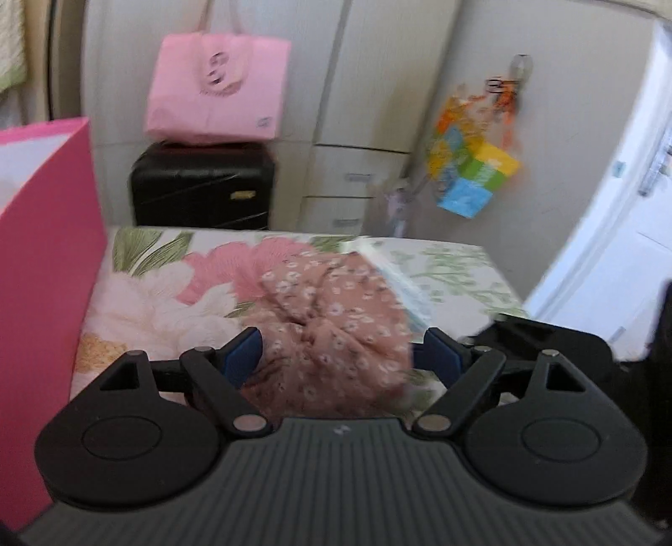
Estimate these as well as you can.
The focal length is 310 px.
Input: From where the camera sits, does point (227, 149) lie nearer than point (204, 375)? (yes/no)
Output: No
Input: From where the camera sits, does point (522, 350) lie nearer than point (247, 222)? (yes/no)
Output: Yes
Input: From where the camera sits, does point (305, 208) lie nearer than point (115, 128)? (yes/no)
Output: No
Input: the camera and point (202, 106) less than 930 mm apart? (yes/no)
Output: Yes
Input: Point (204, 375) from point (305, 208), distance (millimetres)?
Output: 1000 mm
